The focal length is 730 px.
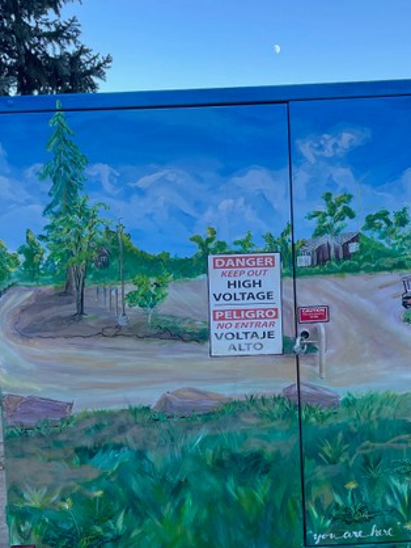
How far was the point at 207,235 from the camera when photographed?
3081 mm

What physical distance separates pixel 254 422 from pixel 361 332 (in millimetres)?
599

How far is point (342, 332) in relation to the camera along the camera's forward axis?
3080 mm

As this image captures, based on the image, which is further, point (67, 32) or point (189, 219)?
point (67, 32)

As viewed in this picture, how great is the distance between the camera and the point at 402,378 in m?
3.09

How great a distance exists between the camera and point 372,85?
305 centimetres

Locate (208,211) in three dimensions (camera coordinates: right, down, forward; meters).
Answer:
(0.01, -0.26, 3.08)

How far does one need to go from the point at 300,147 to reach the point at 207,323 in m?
0.83

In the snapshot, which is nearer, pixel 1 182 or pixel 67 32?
pixel 1 182

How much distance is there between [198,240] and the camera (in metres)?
3.08

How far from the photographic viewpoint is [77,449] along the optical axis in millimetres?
3082

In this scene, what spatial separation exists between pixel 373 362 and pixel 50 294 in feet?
4.59

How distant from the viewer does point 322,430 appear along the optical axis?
3.08 meters

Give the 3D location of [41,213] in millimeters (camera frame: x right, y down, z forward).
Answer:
(-681, -251, 3078)

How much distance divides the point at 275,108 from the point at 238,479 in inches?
62.1

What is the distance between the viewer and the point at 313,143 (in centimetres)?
307

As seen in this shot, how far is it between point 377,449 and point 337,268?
0.79 meters

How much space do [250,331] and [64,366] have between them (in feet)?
2.62

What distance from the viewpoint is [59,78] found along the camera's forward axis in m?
9.50

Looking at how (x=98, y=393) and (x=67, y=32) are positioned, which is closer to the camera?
(x=98, y=393)

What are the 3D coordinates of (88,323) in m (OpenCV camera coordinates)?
(-0.49, 0.21, 3.09)
